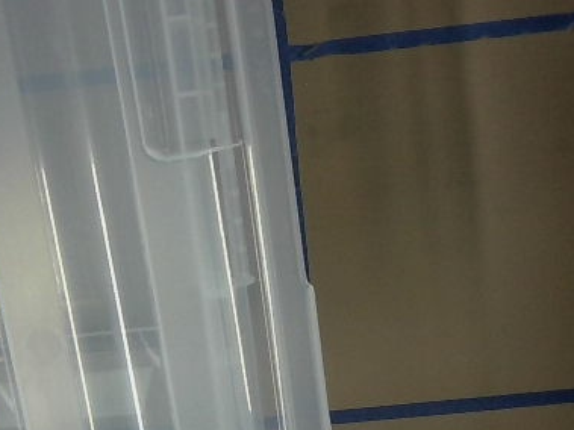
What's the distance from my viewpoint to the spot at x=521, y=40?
around 44 centimeters
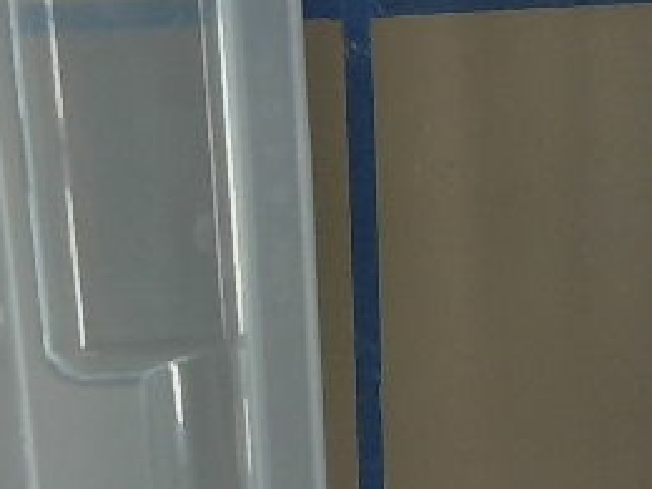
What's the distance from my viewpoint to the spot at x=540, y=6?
around 41 centimeters
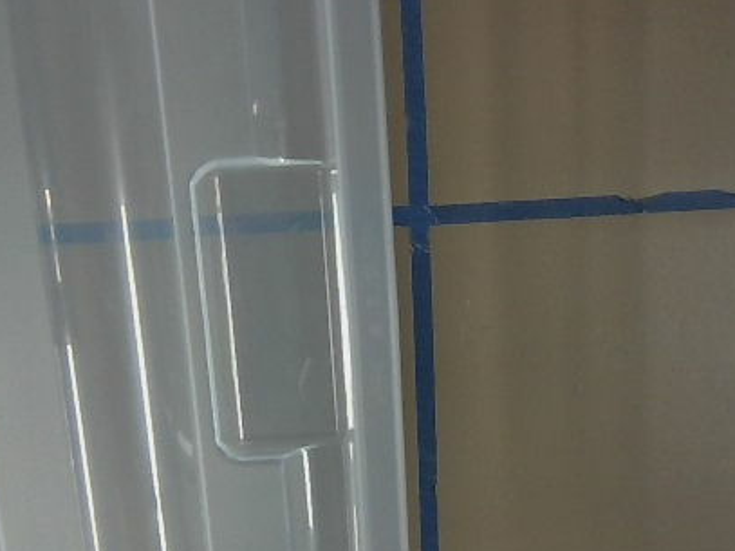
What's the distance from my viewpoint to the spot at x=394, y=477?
around 45 centimeters
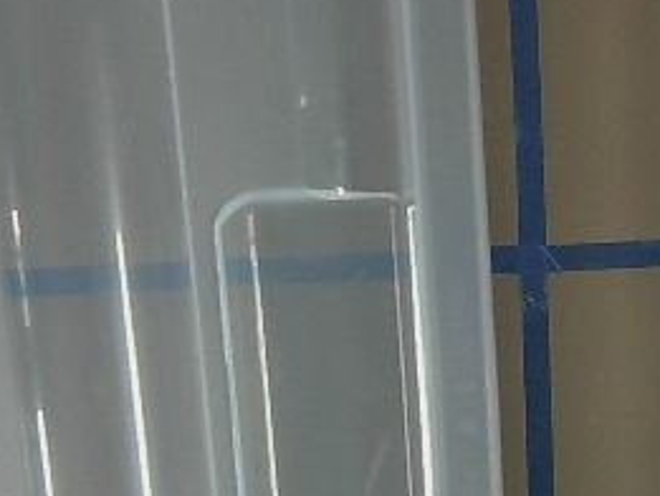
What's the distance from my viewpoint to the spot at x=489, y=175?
around 42 centimeters
